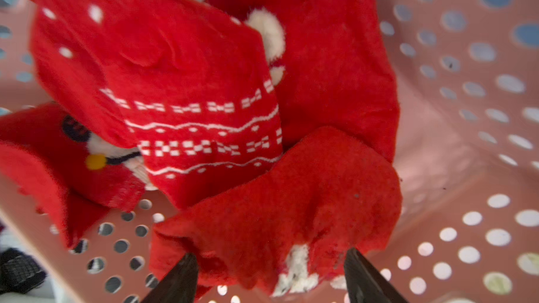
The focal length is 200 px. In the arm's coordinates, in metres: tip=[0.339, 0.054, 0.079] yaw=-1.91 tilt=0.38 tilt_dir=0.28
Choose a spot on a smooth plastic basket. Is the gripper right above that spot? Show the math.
Smooth plastic basket: pixel (432, 157)
Going straight down, the gripper lands at: (269, 262)
Offset right in the image ≈ 0.093 m
Offset up in the image ≈ 0.041 m
Image right, in the arm's axes = (cos(yaw), sin(yaw)) = (cos(-1.91), sin(-1.91)) = (-0.333, -0.943)
Image up, in the arm's axes = (-sin(yaw), cos(yaw)) = (0.943, -0.333)
Move = offset right · image right + offset up · image up = 0.093 · (-0.333, -0.943) + 0.041 · (0.943, -0.333) = (0.008, -0.101) m
Target = tip + move = (0.339, 0.054) + (0.008, -0.101) = (0.347, -0.047) m
Length of the move = √(0.008² + (-0.101)²) = 0.101 m
Lined up (within 0.02 m)? 0.101 ≥ 0.02, so no
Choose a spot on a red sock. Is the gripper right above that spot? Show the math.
Red sock: pixel (280, 208)
Going straight down, the gripper lands at: (269, 262)
Offset right in the image ≈ 0.003 m
Offset up in the image ≈ 0.023 m
Image right, in the arm's axes = (cos(yaw), sin(yaw)) = (cos(-1.91), sin(-1.91)) = (-0.333, -0.943)
Image up, in the arm's axes = (-sin(yaw), cos(yaw)) = (0.943, -0.333)
Move = offset right · image right + offset up · image up = 0.003 · (-0.333, -0.943) + 0.023 · (0.943, -0.333) = (0.021, -0.010) m
Target = tip + move = (0.339, 0.054) + (0.021, -0.010) = (0.360, 0.044) m
Length of the move = √(0.021² + (-0.010)²) = 0.023 m
Lined up (within 0.02 m)? 0.023 ≥ 0.02, so no
